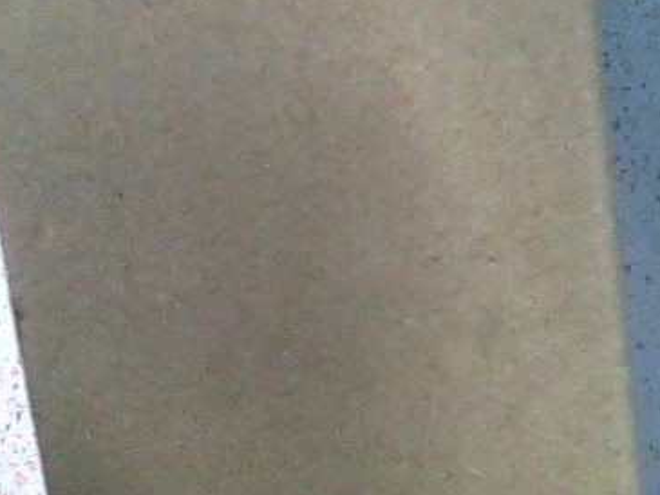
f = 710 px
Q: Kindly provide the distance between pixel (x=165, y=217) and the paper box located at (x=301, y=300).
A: The distance is about 1.2 centimetres.
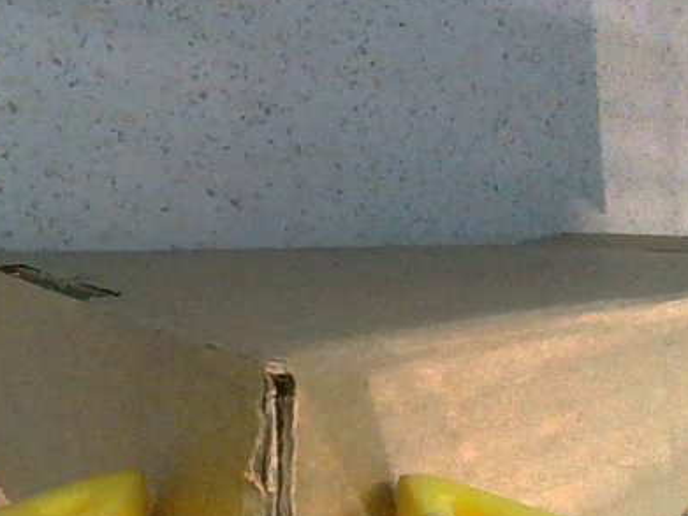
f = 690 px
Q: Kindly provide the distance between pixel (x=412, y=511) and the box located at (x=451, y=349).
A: The distance is about 2.7 centimetres.
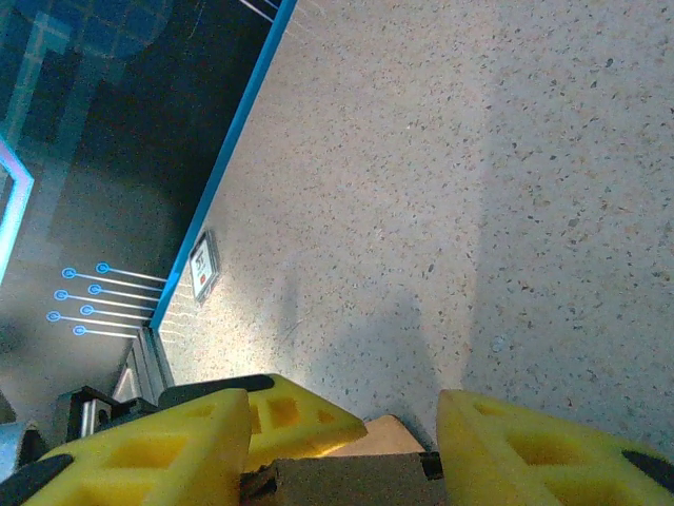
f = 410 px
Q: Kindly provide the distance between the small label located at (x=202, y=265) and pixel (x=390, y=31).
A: The distance is about 33.6 centimetres.
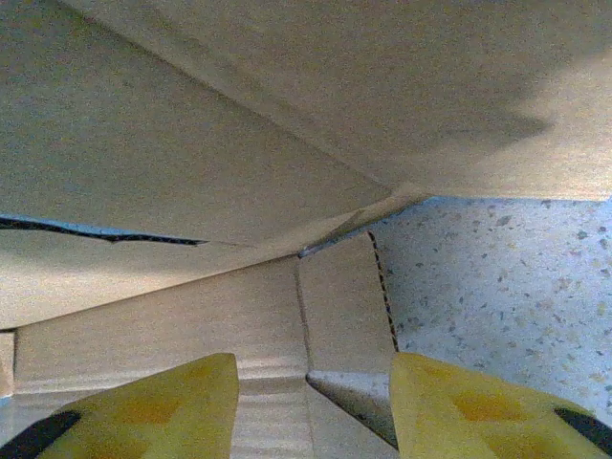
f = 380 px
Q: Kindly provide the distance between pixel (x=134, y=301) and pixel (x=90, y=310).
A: The distance is about 4.7 centimetres.
